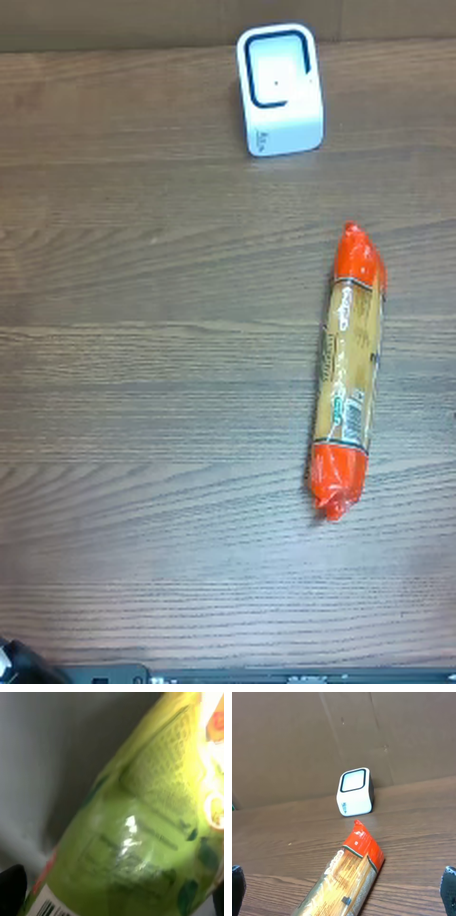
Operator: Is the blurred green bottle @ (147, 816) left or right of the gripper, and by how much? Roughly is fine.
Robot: right: 1 centimeter
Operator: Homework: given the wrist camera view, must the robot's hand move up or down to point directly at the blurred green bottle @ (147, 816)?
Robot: up
